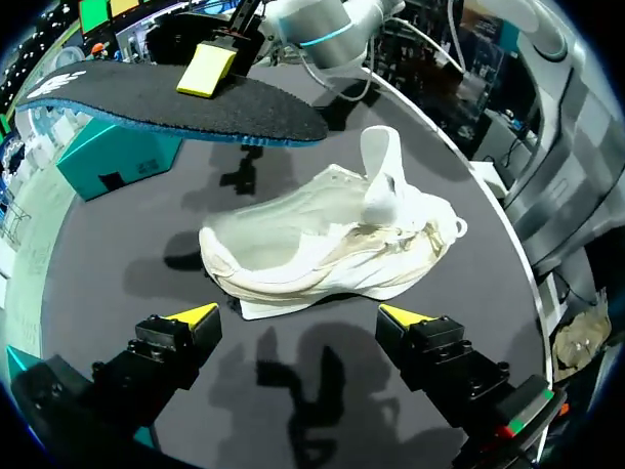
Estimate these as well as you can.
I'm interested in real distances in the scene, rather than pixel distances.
Say how far the spot at pixel 341,376 is from the spot at pixel 355,340. about 4.2 cm
The spot at pixel 341,376 nearer to the lens than the spot at pixel 389,115? Reply YES or NO. YES
Measured from the camera, is the spot at pixel 257,285 farther than the spot at pixel 175,210? Reply YES or NO. NO
So how far is the spot at pixel 201,58 from the spot at pixel 422,148? about 43.4 cm
is the camera less than 17 cm away from the spot at pixel 422,148
Reply YES or NO. NO
Pick the nearer of the spot at pixel 355,340 and the spot at pixel 201,58. the spot at pixel 201,58
